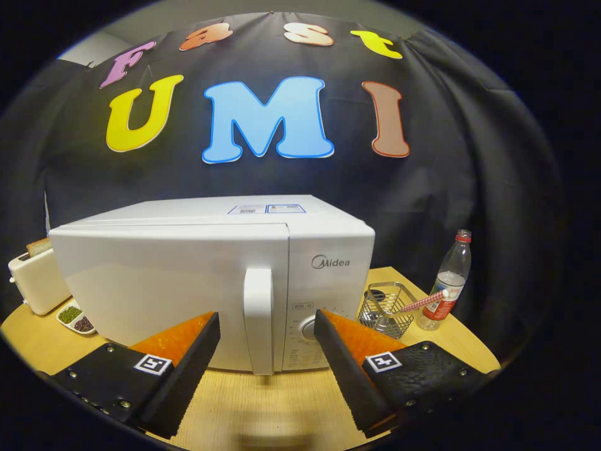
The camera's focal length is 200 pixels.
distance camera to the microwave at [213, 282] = 0.143 m
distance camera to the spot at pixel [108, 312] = 0.138 m
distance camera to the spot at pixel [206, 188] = 0.494 m
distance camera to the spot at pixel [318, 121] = 0.476 m
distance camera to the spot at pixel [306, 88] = 0.445 m
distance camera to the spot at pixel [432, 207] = 0.505 m
